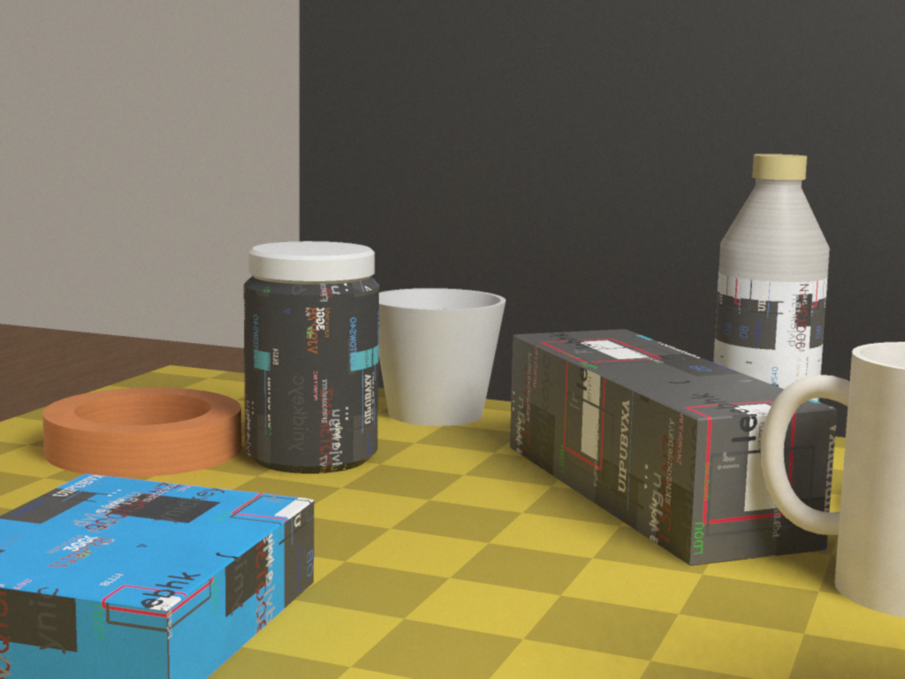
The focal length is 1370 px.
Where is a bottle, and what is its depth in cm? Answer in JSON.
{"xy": [772, 279], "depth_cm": 77.9}
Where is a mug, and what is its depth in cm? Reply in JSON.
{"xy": [864, 474], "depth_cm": 56.4}
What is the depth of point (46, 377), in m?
5.233
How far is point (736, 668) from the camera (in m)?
0.507
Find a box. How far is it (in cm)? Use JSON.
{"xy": [667, 442], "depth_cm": 62.7}
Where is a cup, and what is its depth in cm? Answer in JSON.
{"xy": [437, 353], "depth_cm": 83.6}
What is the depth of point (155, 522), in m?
0.540
